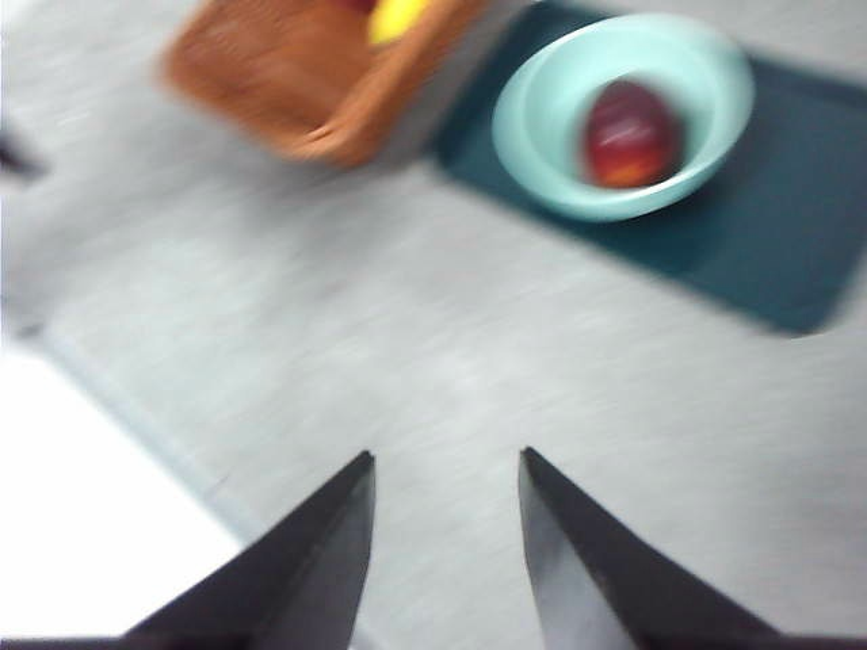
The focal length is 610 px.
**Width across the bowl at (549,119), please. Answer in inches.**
Roughly 6.3 inches

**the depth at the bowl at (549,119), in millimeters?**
Roughly 371 millimeters

